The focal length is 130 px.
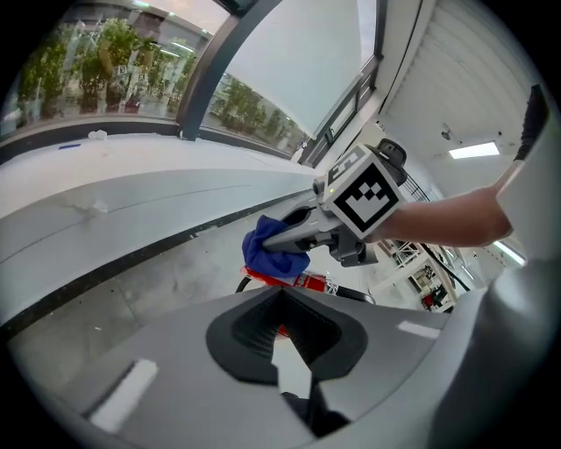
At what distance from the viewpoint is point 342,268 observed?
3.903ft

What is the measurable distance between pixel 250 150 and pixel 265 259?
0.917m

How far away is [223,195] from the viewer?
23.03 inches

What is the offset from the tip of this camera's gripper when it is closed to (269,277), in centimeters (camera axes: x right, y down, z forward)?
(-2.2, 3.5, 8.9)

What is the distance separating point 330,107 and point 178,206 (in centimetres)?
204.7

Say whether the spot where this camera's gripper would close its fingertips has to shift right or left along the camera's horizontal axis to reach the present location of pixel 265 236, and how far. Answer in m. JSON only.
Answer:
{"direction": "left", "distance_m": 0.028}

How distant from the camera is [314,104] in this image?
1.105m

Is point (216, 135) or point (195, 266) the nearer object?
point (195, 266)

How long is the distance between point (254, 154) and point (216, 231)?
572mm

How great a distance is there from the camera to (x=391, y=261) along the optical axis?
9.091 feet

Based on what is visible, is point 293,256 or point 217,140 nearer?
point 293,256

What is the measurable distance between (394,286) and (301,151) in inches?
105.16

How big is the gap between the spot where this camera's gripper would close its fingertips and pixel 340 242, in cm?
7.8

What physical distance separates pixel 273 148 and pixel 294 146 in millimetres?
468

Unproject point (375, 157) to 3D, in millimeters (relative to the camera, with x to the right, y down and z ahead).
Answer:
(85, -56, 94)

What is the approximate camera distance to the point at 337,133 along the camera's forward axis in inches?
85.55

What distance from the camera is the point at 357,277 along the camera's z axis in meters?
1.229

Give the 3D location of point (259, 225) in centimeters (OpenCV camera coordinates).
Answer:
(-3.0, 0.6, 20.0)

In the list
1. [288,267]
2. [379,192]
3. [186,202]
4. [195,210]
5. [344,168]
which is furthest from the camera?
[195,210]

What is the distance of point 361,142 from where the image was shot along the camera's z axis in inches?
82.70

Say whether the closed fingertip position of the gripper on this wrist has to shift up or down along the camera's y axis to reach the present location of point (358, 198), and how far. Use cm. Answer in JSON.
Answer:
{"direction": "up", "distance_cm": 7.5}

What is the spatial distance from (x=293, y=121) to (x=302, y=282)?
4.683 feet

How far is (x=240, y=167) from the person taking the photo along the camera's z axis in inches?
22.00

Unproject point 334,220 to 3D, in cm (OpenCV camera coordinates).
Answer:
(6.3, -0.1, 14.3)

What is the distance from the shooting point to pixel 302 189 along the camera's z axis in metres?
1.947

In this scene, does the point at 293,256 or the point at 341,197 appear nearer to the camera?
the point at 341,197

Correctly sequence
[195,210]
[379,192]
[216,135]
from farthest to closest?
[216,135]
[195,210]
[379,192]
